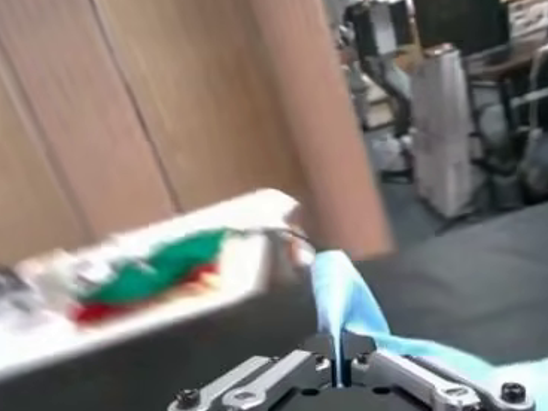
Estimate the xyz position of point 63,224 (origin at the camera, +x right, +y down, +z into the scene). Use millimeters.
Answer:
(-829, 77, 2009)

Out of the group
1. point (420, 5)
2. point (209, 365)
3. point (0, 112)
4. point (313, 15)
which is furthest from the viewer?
point (420, 5)

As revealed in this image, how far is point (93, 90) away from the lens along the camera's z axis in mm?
1719

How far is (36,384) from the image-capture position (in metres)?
0.613

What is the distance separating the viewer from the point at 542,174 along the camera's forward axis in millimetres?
2787

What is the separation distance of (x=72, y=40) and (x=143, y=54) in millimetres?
231

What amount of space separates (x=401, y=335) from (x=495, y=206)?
87.69 inches

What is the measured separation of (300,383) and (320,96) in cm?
142.3

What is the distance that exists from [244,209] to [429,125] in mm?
1976

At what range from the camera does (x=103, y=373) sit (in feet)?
1.895

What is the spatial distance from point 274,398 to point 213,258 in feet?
1.996

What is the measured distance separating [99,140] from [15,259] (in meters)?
0.601

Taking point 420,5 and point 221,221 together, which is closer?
point 221,221

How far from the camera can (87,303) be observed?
0.721m

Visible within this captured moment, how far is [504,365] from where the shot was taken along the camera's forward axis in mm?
343

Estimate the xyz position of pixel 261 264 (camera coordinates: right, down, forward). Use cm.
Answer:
(-1.9, 9.4, 77.8)

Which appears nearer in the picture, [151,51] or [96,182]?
[151,51]

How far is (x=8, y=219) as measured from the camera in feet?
6.347

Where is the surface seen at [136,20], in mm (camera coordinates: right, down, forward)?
(-441, -597, 1649)

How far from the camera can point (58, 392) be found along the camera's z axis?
571 mm

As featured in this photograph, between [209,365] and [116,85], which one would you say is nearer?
[209,365]

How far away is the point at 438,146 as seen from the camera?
2.618m

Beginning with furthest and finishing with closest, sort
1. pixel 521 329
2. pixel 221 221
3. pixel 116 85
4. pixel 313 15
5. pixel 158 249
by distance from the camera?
pixel 116 85
pixel 313 15
pixel 221 221
pixel 158 249
pixel 521 329
